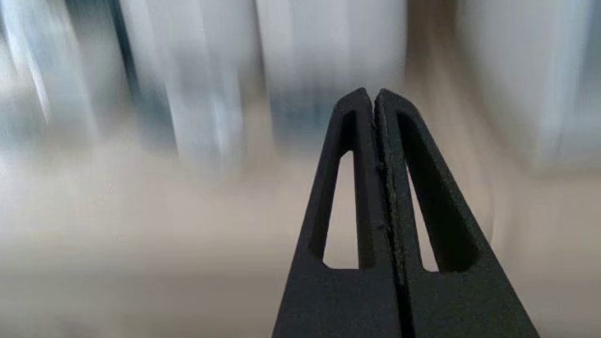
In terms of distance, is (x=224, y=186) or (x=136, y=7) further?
(x=136, y=7)

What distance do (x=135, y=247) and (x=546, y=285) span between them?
36.0cm

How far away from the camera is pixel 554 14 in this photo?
0.449 metres

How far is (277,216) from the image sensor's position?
20.43 inches

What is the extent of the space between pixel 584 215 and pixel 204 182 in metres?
0.380

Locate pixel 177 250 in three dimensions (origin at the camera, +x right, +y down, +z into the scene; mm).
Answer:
(-109, 72, 490)

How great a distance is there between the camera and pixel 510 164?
556 mm

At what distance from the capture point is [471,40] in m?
0.702

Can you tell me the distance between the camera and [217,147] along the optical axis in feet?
1.802

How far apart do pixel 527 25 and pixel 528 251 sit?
0.223 m

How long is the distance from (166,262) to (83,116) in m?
0.325

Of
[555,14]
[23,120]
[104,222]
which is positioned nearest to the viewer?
[555,14]

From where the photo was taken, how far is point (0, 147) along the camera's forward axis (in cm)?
66.7

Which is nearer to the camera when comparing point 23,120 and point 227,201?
point 227,201

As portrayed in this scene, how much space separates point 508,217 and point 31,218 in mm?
469

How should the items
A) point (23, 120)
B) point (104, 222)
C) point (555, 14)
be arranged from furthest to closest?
point (23, 120)
point (104, 222)
point (555, 14)

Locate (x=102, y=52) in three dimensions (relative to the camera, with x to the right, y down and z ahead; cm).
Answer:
(-27.1, -16.1, 73.7)

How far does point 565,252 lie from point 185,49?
532 mm

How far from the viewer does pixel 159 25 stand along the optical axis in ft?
2.355

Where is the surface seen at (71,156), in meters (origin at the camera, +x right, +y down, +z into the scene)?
(-0.281, -0.016, 0.670)

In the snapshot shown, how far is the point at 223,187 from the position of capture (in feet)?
1.884

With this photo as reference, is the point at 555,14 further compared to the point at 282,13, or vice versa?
the point at 282,13

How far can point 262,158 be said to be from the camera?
621 millimetres
